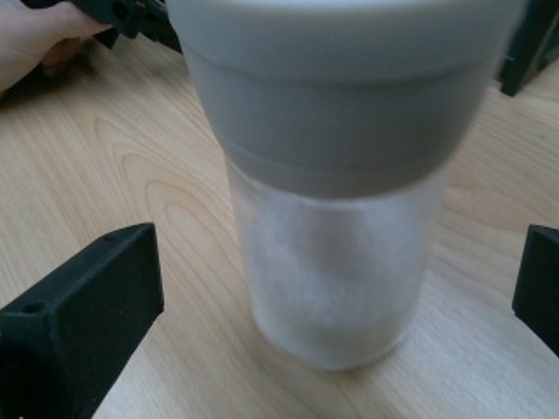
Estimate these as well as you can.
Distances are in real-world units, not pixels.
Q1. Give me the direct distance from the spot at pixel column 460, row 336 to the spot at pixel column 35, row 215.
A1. Measured in 3D, the distance from the spot at pixel column 460, row 336 to the spot at pixel column 35, row 215 is 20.0 cm.

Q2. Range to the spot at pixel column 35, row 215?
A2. The spot at pixel column 35, row 215 appears at a camera distance of 19.1 cm.

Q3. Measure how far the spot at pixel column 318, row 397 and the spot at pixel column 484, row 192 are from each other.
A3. The 3D distance between the spot at pixel column 318, row 397 and the spot at pixel column 484, row 192 comes to 12.1 cm.

